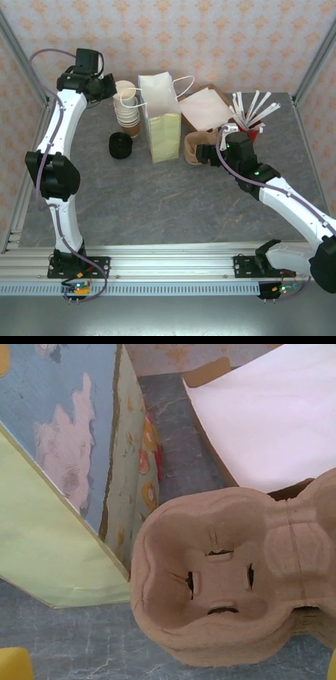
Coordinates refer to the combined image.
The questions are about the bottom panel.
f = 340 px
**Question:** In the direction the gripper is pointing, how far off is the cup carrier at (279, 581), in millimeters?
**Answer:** 96 millimeters from the fingertips.

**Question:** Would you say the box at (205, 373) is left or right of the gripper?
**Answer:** Right, as far as I can tell.

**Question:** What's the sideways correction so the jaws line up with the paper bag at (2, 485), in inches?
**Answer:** 3.9 inches left, more or less.

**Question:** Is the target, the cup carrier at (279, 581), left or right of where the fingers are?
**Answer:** Confirmed: right.

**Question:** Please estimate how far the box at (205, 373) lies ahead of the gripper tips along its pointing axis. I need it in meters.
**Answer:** 0.390 meters forward.

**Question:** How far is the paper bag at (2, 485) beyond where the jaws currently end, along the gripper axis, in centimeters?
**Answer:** It's 11.2 centimeters.

